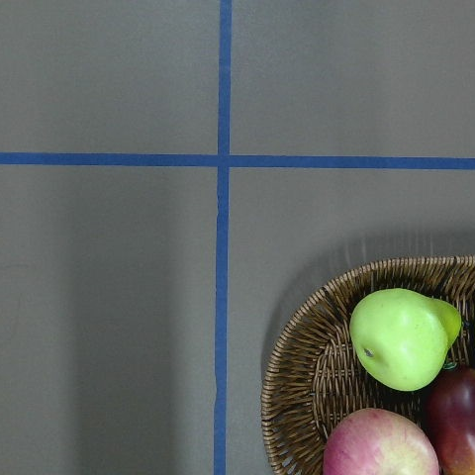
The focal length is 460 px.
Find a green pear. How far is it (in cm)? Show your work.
Location: (404, 331)
Edge pixels: (352, 312), (445, 358)
Size in pixels = √((445 - 352)² + (358 - 312)²) = 104 px
Actual size ≈ 7.2 cm
Distance = focal length · actual size / size in pixels = 460 · 7.2 / 104 = 31.8 cm
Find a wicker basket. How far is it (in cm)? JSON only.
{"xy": [316, 383], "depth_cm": 37.7}
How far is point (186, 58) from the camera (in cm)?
38.6
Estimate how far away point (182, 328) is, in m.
0.385
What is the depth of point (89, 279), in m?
0.383
